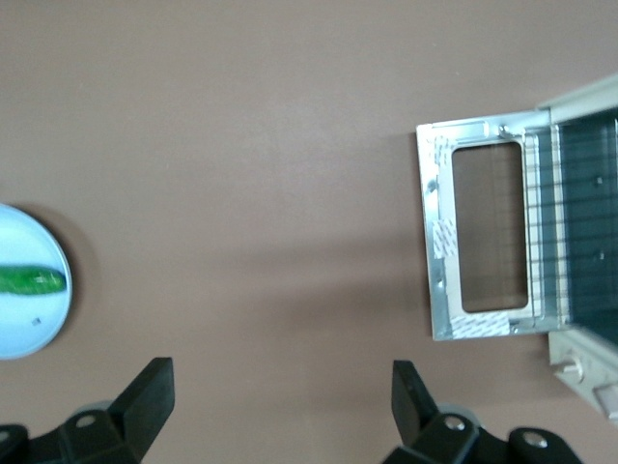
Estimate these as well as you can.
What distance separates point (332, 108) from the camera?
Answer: approximately 513 millimetres
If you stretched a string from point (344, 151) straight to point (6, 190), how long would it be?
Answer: approximately 498 millimetres
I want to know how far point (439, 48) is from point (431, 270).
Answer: approximately 300 millimetres
